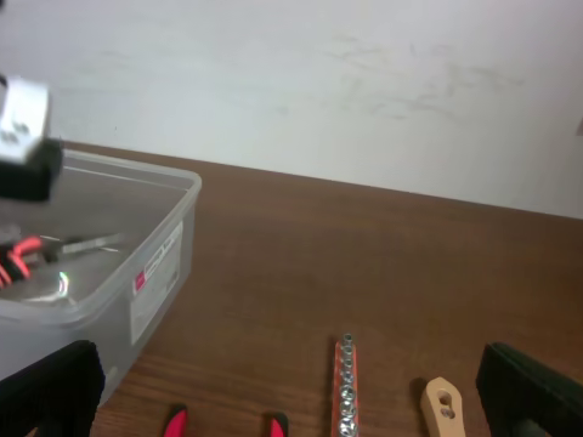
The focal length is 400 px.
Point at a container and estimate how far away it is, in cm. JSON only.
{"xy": [96, 298], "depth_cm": 20.7}
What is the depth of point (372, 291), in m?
0.396
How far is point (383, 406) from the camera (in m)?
0.284
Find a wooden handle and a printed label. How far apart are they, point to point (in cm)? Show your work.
Wooden handle: pixel (442, 401), depth ≈ 28.1 cm
Printed label: pixel (156, 278), depth ≈ 27.9 cm
Gap across the image ≈ 22.3 cm
Depth gap = 28.1 - 27.9 = 0.2 cm
Straight-line distance = √(gap across the image² + depth gap²) = √(22.3² + 0.2²) = 22.3 cm
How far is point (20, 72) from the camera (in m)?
0.610
